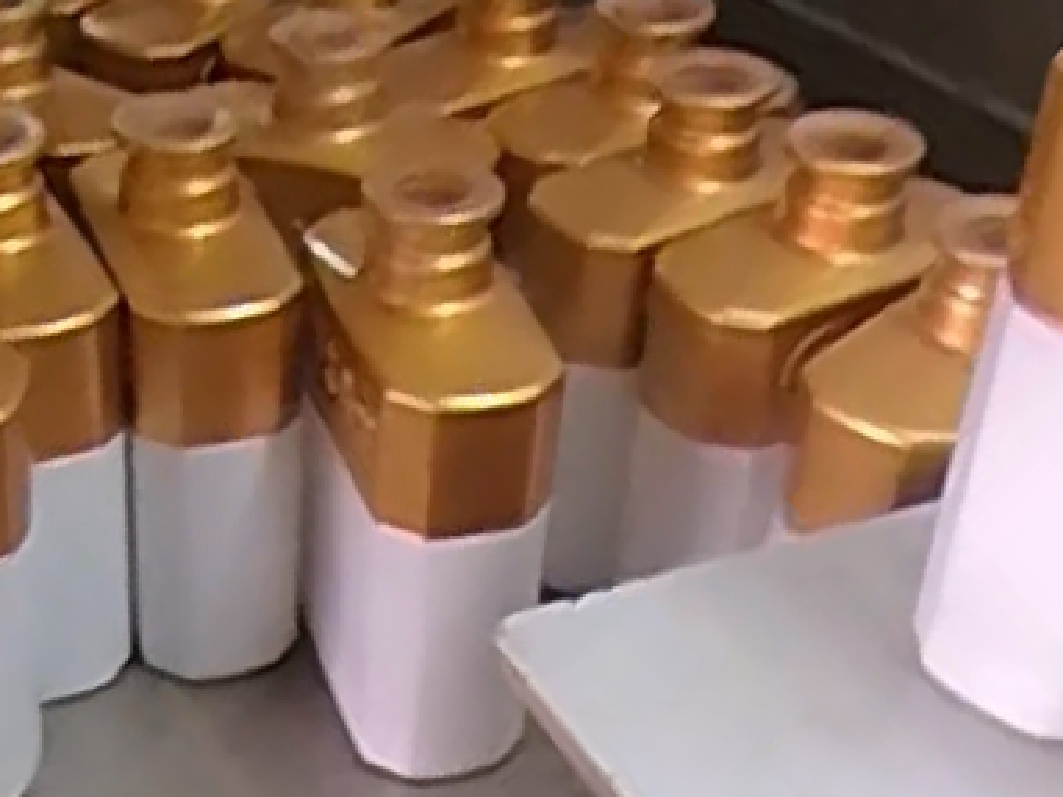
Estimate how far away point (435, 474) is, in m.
0.508
